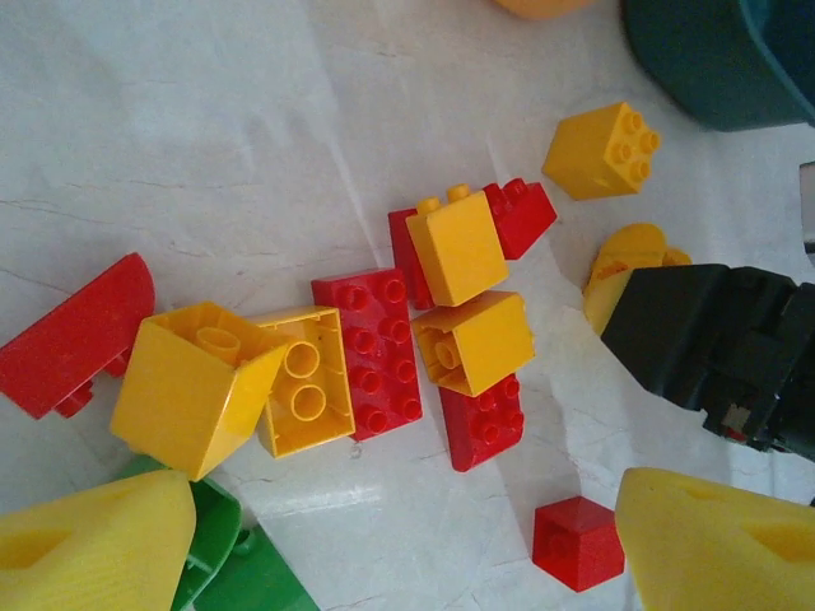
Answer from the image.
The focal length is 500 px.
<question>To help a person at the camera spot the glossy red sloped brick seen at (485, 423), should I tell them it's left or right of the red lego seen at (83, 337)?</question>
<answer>right</answer>
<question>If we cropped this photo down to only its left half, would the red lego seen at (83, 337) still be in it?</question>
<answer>yes</answer>
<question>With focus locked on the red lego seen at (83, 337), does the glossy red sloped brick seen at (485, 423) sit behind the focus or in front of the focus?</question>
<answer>behind the focus</answer>
